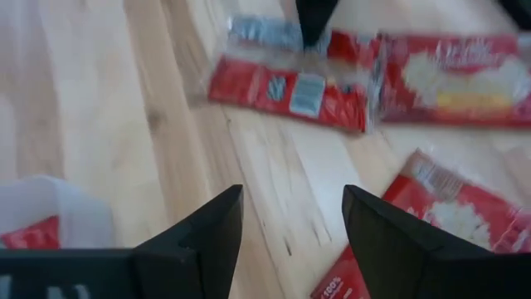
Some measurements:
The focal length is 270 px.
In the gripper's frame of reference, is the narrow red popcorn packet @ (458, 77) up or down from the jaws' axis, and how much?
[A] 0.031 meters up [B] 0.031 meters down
[A] 0.031 meters up

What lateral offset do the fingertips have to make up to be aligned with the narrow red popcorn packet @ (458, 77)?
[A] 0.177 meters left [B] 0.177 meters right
[B] 0.177 meters right

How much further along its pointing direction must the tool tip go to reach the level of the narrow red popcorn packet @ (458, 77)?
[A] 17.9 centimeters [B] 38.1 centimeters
[A] 17.9 centimeters

